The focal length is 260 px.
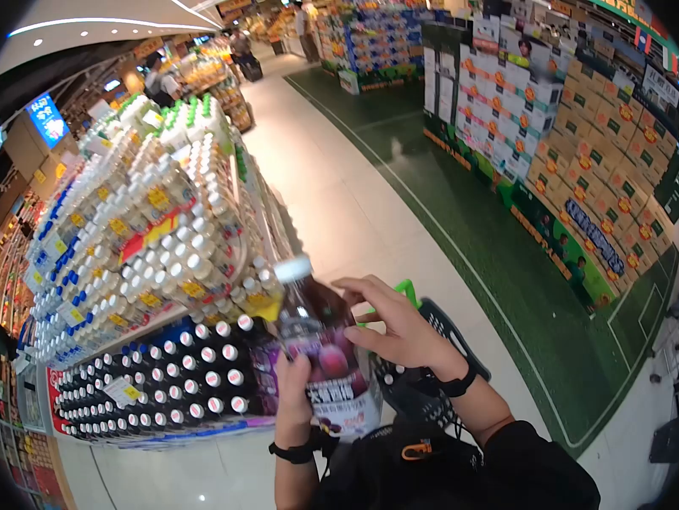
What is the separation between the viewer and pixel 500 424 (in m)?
0.28

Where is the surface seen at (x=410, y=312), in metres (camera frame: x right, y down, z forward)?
(0.083, 0.067, 0.291)

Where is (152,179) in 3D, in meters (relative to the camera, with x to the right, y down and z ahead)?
(-0.556, -0.227, 0.603)

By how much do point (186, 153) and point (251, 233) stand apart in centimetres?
51.3

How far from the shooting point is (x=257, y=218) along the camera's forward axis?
1.25 m

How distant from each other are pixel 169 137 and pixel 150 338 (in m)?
0.95

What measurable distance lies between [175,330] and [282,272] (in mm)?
1062

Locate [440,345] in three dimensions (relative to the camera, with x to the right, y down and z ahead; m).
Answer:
(0.123, 0.110, 0.287)

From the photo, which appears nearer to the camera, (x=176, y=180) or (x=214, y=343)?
(x=176, y=180)

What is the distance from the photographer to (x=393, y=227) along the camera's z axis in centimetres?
212.9

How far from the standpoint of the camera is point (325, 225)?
2.17 metres

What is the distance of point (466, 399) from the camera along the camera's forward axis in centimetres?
31.4

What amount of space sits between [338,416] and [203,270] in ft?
1.78

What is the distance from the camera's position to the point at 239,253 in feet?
2.65

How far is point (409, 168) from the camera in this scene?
2.50 metres

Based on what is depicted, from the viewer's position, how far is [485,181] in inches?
82.72

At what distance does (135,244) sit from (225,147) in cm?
69.0

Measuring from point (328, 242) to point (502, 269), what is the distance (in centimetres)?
140.0

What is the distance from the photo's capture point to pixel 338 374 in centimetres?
24.7
